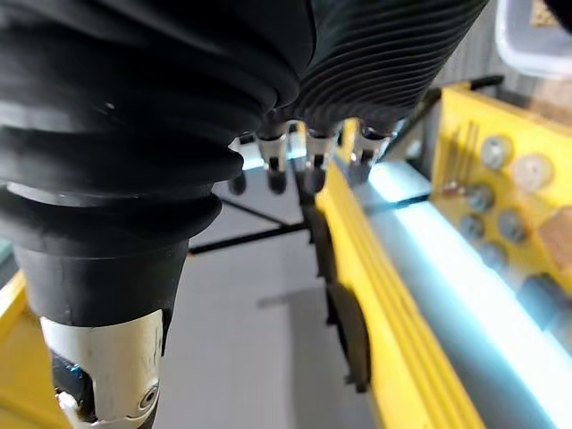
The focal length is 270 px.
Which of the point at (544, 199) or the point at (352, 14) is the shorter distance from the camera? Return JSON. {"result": "point at (352, 14)"}
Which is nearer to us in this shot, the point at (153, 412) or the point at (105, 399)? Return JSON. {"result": "point at (105, 399)"}
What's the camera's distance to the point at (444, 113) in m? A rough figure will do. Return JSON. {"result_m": 0.86}
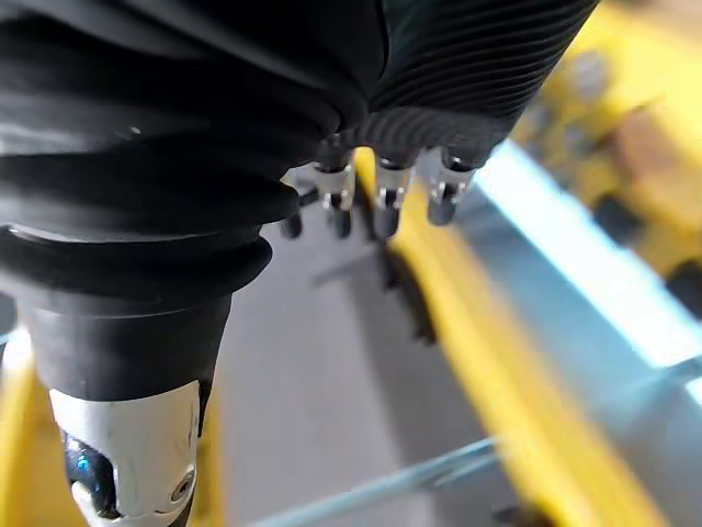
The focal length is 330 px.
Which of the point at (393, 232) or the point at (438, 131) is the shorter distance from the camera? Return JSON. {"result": "point at (438, 131)"}
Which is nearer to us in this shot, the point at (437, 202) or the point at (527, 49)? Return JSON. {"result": "point at (527, 49)"}
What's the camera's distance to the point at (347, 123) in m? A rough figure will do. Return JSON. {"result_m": 0.07}
